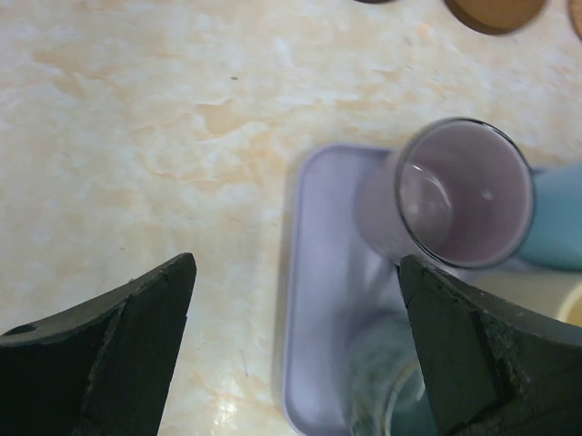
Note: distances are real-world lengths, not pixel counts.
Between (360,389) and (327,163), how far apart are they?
0.164m

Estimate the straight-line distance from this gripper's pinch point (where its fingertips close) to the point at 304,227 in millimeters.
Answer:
125

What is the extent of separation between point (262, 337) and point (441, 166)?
0.182 m

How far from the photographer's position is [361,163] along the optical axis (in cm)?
28.7

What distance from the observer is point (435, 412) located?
0.112m

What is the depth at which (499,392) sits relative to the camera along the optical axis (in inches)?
2.99

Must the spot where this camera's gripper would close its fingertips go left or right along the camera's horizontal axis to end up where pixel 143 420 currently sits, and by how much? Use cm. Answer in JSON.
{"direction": "left", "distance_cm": 4.5}

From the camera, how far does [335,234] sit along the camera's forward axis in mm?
277

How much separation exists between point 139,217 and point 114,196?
0.078 ft

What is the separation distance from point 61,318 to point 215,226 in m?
0.183

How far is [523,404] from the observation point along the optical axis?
69 mm

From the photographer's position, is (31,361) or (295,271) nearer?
(31,361)

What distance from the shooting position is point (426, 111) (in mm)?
303

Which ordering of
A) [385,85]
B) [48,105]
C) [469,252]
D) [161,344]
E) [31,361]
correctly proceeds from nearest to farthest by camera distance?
[31,361], [161,344], [469,252], [48,105], [385,85]

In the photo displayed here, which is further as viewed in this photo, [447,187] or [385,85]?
[385,85]

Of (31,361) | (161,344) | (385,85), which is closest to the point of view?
(31,361)

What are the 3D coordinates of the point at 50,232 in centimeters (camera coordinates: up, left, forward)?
(-1.0, 17.3, 24.8)

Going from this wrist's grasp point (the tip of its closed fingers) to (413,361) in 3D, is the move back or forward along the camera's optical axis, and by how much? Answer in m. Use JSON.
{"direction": "forward", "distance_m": 0.054}

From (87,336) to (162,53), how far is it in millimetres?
258

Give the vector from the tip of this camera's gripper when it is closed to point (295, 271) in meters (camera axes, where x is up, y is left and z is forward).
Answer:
(-0.021, 0.001, 0.120)

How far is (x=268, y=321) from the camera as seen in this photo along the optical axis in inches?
10.43

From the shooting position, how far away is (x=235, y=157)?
27.4 centimetres

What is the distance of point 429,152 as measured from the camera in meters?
0.242

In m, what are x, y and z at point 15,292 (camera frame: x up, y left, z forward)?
(-0.050, 0.192, 0.241)

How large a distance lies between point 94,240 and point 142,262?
3.7 cm

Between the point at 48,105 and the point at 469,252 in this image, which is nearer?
the point at 469,252

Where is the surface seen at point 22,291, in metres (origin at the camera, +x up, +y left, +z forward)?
(-0.050, 0.188, 0.242)
